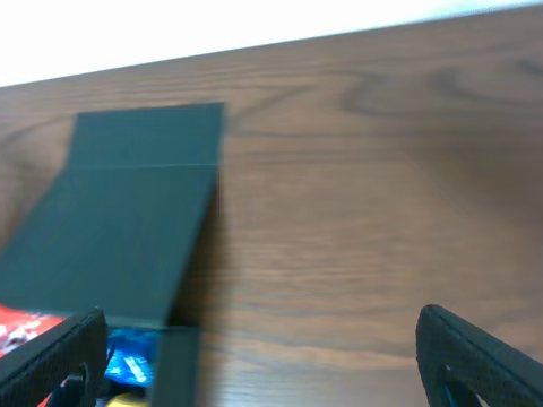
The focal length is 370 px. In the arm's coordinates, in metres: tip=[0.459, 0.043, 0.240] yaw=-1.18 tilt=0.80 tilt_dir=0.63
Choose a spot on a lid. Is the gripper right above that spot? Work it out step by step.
Lid: pixel (97, 250)
Spot straight below the gripper: (324, 333)
Gap right in the picture: about -0.198 m
Gap up in the picture: about 0.070 m
Picture right, in the arm's axes = (cos(yaw), sin(yaw)) = (cos(-1.18), sin(-1.18)) = (0.381, -0.925)
Picture up, in the arm's axes = (-sin(yaw), cos(yaw)) = (0.925, 0.381)
Move = gap right * picture right + gap up * picture up = -0.198 * (0.381, -0.925) + 0.070 * (0.925, 0.381) = (-0.011, 0.210) m
Goal = tip + move = (0.459, 0.043) + (-0.011, 0.210) = (0.448, 0.253) m
Distance to move = sqrt((-0.011)^2 + 0.210^2) = 0.210 m
Lined up (within 0.02 m)? 0.210 >= 0.02, so no
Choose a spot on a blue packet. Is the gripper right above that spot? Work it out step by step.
Blue packet: pixel (130, 343)
Spot straight below the gripper: (324, 333)
Gap right in the picture: about -0.166 m
Gap up in the picture: about -0.011 m
Picture right, in the arm's axes = (cos(yaw), sin(yaw)) = (cos(-1.18), sin(-1.18)) = (0.381, -0.925)
Picture up, in the arm's axes = (-sin(yaw), cos(yaw)) = (0.925, 0.381)
Move = gap right * picture right + gap up * picture up = -0.166 * (0.381, -0.925) + (-0.011) * (0.925, 0.381) = (-0.073, 0.149) m
Goal = tip + move = (0.459, 0.043) + (-0.073, 0.149) = (0.386, 0.192) m
Distance to move = sqrt((-0.073)^2 + 0.149^2) = 0.166 m
Lined up (within 0.02 m)? 0.166 >= 0.02, so no
